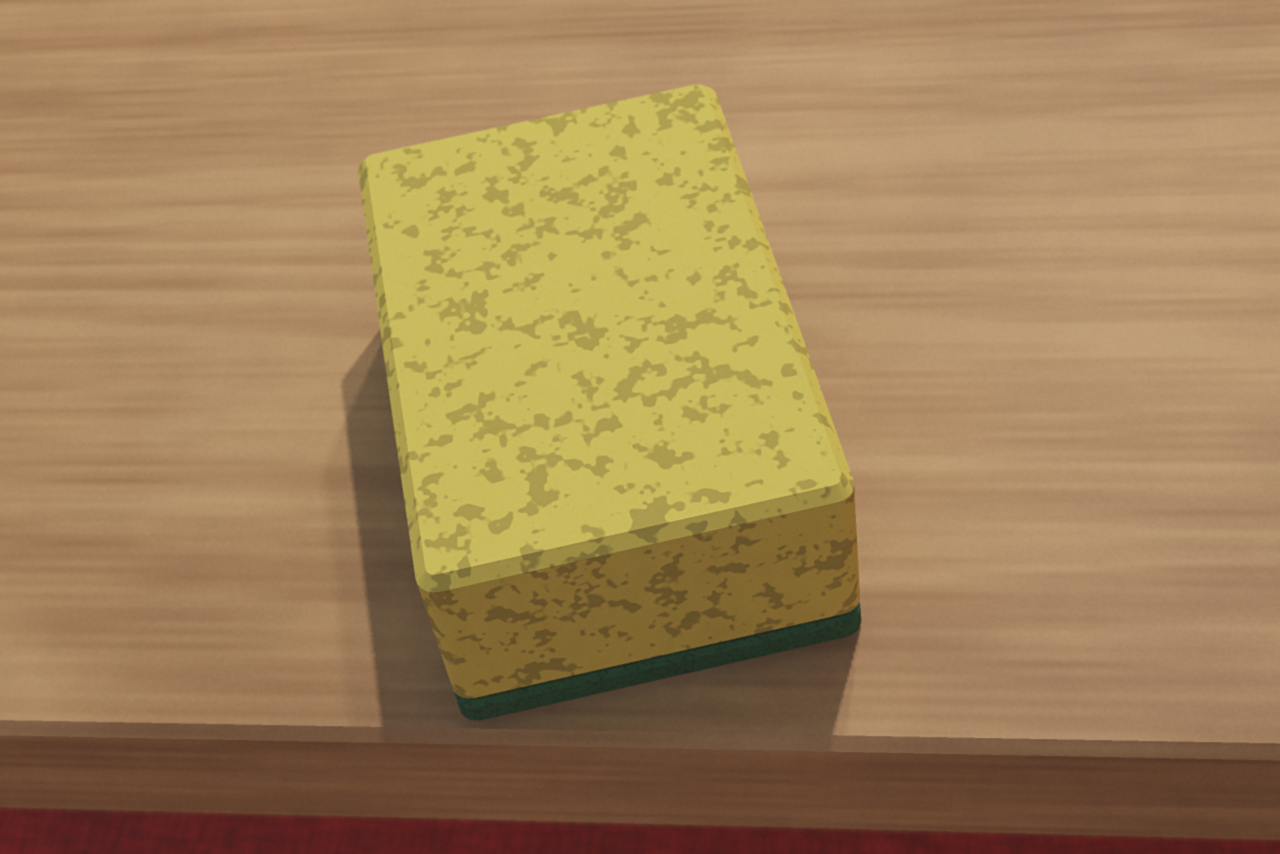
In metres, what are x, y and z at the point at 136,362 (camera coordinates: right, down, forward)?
(-0.106, -0.014, 0.405)

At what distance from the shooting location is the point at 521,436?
0.32 metres

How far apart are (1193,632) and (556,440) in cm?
11.4

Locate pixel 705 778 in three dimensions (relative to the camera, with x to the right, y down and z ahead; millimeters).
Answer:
(11, 61, 335)

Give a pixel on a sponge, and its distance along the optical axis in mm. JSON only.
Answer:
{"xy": [602, 406], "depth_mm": 326}

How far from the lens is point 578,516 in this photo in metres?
0.31

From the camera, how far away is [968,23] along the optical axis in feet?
1.47

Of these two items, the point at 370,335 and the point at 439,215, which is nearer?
the point at 439,215

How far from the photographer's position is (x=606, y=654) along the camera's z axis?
32.7 centimetres

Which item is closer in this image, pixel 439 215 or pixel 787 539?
pixel 787 539

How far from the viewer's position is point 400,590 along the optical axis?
35.6 cm

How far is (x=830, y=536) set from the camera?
0.32 metres

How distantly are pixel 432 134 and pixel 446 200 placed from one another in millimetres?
82

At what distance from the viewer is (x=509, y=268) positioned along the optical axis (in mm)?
351

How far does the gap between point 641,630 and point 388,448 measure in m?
0.08

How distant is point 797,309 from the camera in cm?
39.3

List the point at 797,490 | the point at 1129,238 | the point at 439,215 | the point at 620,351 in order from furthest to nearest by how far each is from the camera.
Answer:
the point at 1129,238
the point at 439,215
the point at 620,351
the point at 797,490

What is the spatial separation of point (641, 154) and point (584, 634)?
9.9 centimetres
